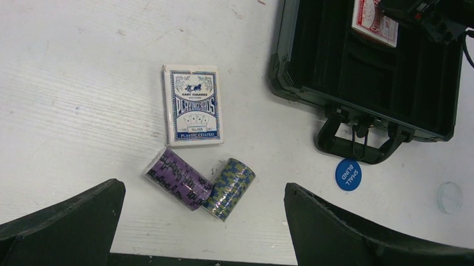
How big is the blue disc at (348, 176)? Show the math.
Physical span ≈ 4.7 cm
Endpoints: (348, 159), (348, 190)
Span in pixels = 190 − 159 = 31 px
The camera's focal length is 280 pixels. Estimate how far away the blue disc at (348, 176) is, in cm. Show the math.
Distance from the camera = focal length × physical span ÷ span in pixels = 280 × 4.7 ÷ 31 = 42.5 cm
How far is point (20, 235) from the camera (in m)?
0.074
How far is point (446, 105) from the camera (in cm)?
43.5
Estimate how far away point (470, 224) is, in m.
0.515
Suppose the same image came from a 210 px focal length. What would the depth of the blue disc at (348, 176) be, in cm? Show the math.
Distance from the camera = focal length × physical span ÷ span in pixels = 210 × 4.7 ÷ 31 = 31.8 cm
